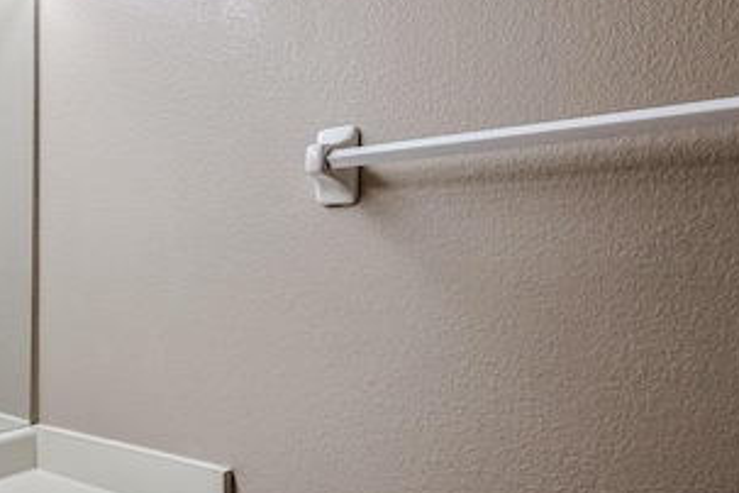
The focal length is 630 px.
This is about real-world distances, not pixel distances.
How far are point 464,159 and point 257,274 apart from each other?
37cm

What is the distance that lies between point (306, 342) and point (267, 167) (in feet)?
0.99

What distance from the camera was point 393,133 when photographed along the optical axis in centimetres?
98

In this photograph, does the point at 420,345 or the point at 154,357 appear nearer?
the point at 420,345

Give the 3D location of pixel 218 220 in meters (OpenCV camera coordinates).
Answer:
(-0.27, -0.04, 1.09)

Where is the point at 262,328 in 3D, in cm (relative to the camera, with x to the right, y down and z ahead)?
(-19, 14, 105)

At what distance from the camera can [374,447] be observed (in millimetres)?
979

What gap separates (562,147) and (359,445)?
1.67 ft

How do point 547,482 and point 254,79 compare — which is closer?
point 547,482

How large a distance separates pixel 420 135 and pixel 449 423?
1.36 ft

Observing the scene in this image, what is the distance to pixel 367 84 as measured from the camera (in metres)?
1.00

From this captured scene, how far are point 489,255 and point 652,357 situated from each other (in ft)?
0.73

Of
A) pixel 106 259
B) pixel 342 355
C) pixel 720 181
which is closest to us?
pixel 720 181

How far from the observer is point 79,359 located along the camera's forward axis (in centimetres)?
120

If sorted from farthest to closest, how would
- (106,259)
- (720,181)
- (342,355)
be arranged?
(106,259) → (342,355) → (720,181)

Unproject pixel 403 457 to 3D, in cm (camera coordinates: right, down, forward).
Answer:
(4, 31, 96)

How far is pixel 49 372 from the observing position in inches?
48.8

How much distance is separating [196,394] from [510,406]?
1.73ft

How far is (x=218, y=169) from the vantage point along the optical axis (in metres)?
1.09

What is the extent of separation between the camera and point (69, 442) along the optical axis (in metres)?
1.19

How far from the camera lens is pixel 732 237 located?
2.75 ft

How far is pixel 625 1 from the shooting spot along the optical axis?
0.88 meters
